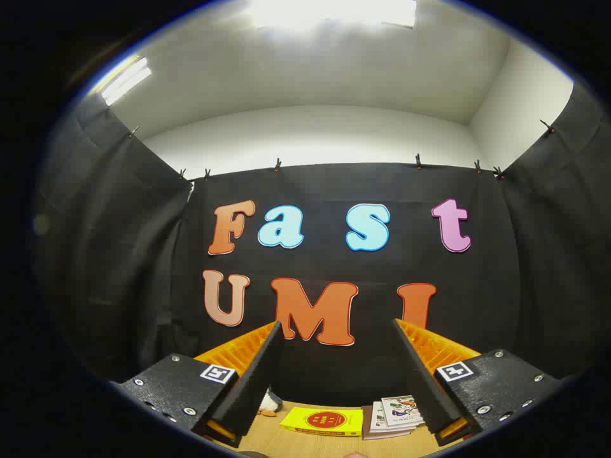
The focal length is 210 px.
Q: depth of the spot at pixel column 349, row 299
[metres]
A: The spot at pixel column 349, row 299 sits about 0.749 m away.
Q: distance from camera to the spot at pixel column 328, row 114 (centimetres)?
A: Roughly 203.3 cm.
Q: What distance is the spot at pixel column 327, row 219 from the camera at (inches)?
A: I'd estimate 36.2 in.
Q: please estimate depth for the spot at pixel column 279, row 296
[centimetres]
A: The depth is 83.2 cm.
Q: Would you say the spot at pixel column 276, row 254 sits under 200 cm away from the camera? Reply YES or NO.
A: YES.
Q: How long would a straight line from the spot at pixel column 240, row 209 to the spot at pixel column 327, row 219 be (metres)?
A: Close to 0.501 m.
